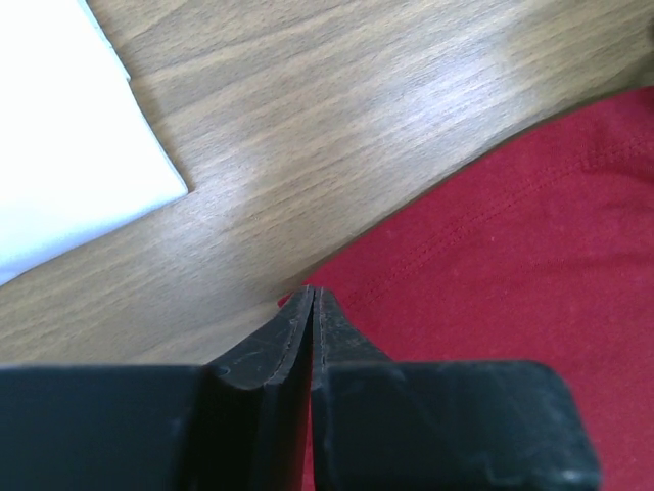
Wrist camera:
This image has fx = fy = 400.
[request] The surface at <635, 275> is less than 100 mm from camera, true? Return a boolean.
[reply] false
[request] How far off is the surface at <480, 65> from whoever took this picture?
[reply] approximately 166 mm
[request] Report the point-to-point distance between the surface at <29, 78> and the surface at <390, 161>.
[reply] approximately 136 mm
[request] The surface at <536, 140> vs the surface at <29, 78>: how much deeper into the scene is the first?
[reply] approximately 32 mm
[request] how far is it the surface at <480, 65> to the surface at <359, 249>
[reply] approximately 92 mm
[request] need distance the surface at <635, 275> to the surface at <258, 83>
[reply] approximately 191 mm
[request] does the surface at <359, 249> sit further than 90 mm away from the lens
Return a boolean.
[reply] true
